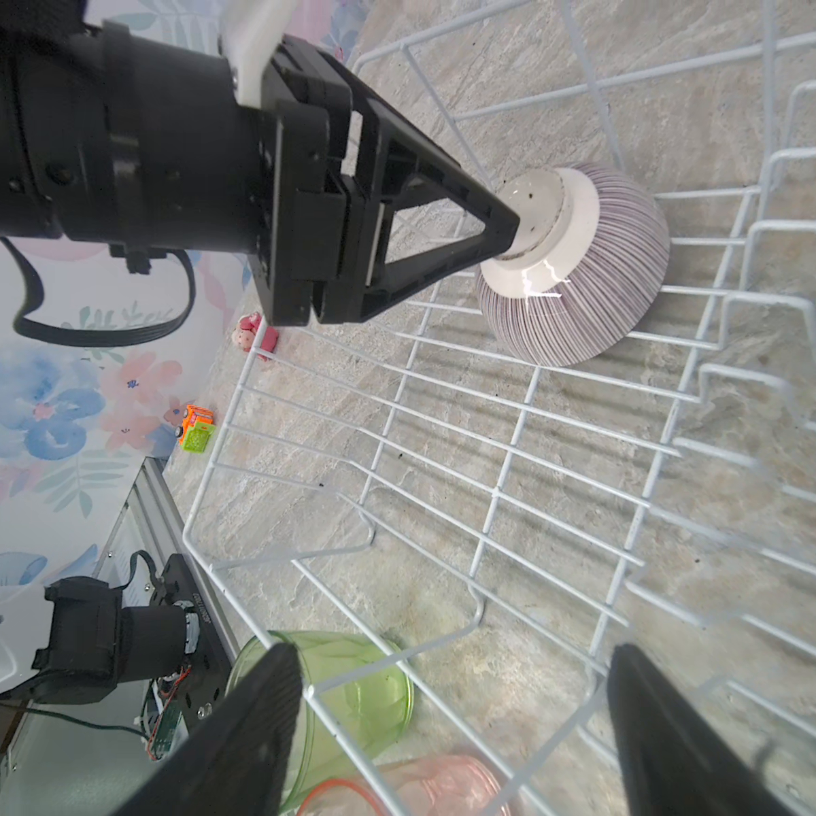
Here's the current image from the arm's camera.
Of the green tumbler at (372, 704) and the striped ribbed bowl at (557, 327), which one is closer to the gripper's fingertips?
the striped ribbed bowl
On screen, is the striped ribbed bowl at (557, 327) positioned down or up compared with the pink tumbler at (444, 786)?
up
